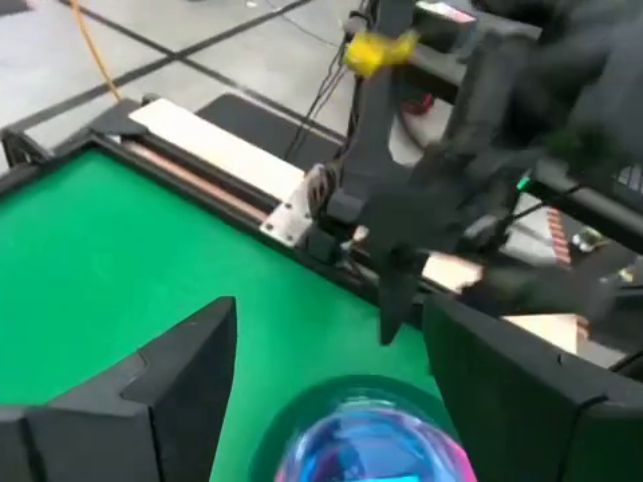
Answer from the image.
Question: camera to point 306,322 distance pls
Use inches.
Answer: The depth is 19.9 inches.

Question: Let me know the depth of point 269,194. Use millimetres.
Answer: About 617 millimetres.

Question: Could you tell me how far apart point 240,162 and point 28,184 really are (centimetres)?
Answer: Roughly 28.8 centimetres.

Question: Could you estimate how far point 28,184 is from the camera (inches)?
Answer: Around 20.5 inches.

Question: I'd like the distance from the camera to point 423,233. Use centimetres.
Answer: It's roughly 25.9 centimetres from the lens.

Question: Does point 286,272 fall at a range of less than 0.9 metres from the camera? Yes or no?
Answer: Yes.

